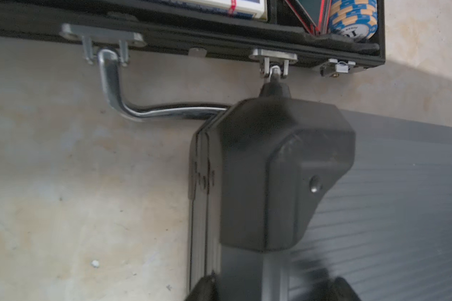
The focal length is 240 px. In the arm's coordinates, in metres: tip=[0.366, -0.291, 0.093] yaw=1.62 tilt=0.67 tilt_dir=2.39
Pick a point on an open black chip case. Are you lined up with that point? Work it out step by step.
Open black chip case: at (173, 33)
Going straight down, the gripper lands at: (261, 278)
Offset right in the picture ≈ -0.023 m
Offset up in the picture ≈ 0.103 m
Picture right, in the arm's axes = (cos(yaw), sin(yaw)) = (cos(1.62), sin(1.62)) = (-0.049, 0.999)
Picture up, in the arm's axes = (-sin(yaw), cos(yaw)) = (-0.999, -0.049)
Move = offset right * picture right + offset up * picture up = -0.023 * (-0.049, 0.999) + 0.103 * (-0.999, -0.049) = (-0.102, -0.028) m
New position = tip + move = (0.366, -0.291) + (-0.102, -0.028) = (0.264, -0.319) m
Length of the move = sqrt((-0.102)^2 + (-0.028)^2) = 0.106 m
Lined up (within 0.02 m)? 0.106 >= 0.02, so no
